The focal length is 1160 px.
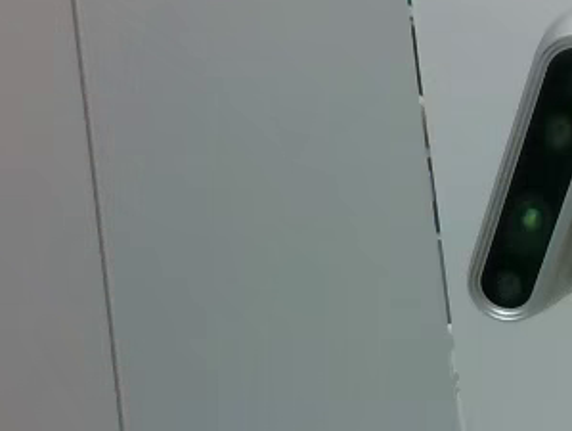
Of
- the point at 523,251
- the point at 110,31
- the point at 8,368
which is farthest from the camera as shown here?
the point at 110,31

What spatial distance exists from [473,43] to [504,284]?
1.902 feet

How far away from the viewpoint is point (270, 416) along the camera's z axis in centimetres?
70.3

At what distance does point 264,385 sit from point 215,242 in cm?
9.4

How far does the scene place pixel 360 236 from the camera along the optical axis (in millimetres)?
822

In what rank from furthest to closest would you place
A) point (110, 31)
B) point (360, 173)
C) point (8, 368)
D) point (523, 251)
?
point (360, 173) > point (110, 31) > point (8, 368) > point (523, 251)

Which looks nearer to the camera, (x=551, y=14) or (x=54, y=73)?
(x=54, y=73)

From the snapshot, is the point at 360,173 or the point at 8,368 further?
the point at 360,173

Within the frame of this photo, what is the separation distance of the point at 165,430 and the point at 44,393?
0.089 m

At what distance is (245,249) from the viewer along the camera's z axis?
2.333ft

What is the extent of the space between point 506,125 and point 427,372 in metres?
0.195

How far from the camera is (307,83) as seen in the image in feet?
2.621

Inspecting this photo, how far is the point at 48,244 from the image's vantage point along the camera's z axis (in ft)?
1.903

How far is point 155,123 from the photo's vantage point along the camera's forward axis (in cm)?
66.6

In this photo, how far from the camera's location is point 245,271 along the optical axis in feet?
2.321

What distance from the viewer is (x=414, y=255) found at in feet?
2.881

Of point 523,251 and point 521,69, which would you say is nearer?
point 523,251

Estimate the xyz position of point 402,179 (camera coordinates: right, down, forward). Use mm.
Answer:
(88, -28, 884)

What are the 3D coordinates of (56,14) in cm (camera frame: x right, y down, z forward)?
(-11.8, -10.3, 61.7)

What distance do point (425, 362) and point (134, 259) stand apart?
311 millimetres

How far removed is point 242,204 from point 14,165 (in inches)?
7.07

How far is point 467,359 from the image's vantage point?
88.7 cm

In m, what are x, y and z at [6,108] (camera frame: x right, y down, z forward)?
(-0.135, -0.051, 0.576)
